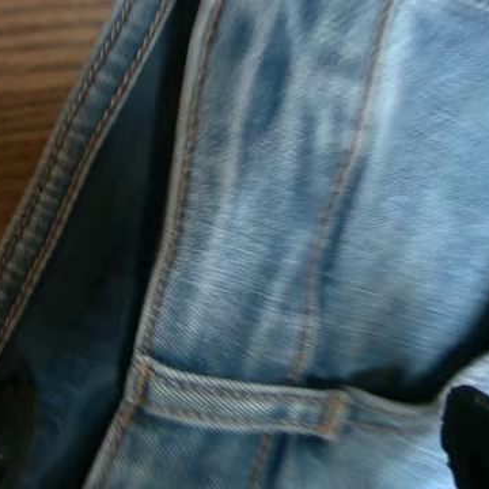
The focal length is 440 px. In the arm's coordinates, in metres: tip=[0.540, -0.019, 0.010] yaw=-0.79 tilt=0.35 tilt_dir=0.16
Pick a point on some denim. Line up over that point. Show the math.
Denim: at (414, 162)
Where the gripper would land: (231, 382)
Gap right in the image: about 0.047 m
Gap up in the image: about 0.052 m
Image right, in the arm's axes = (cos(yaw), sin(yaw)) = (cos(-0.79), sin(-0.79)) = (0.704, -0.710)
Image up, in the arm's axes = (-sin(yaw), cos(yaw)) = (0.710, 0.704)
Move = gap right * image right + gap up * image up = 0.047 * (0.704, -0.710) + 0.052 * (0.710, 0.704) = (0.070, 0.003) m
Goal = tip + move = (0.540, -0.019) + (0.070, 0.003) = (0.610, -0.016) m
Length of the move = sqrt(0.070^2 + 0.003^2) = 0.070 m
Lined up before moving (within 0.02 m)? 0.070 >= 0.02, so no
